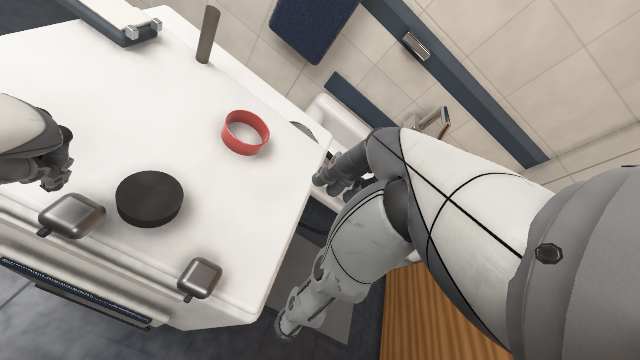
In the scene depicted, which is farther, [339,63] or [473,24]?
[339,63]

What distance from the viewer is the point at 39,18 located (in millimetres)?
1256

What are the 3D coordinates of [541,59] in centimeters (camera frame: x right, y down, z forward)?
(98.6, -53.6, 102.4)

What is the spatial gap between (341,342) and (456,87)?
1.536 meters

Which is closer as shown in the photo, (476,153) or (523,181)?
(523,181)

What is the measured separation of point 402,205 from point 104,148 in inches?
19.07

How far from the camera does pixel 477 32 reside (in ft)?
3.344

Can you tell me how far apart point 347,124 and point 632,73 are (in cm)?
122.7

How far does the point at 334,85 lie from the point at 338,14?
1.238 feet

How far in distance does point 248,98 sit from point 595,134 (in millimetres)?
1683

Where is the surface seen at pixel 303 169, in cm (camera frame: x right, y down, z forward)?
(-4.3, -2.8, 60.4)

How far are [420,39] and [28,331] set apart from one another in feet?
6.180

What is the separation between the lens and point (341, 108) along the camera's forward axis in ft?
4.372

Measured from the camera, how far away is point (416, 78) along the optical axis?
47.78 inches

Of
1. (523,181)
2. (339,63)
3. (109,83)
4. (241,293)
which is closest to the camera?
(523,181)

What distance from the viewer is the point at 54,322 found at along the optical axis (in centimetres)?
80.3

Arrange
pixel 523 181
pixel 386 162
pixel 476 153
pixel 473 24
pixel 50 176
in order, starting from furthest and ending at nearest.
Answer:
pixel 476 153, pixel 473 24, pixel 50 176, pixel 386 162, pixel 523 181

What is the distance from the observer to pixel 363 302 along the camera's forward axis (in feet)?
5.091

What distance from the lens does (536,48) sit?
39.48 inches

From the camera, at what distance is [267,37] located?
4.183ft

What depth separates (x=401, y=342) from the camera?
1337 millimetres

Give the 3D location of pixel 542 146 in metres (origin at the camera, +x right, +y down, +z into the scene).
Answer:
(1.236, -0.186, 1.277)

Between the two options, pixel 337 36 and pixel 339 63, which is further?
pixel 339 63
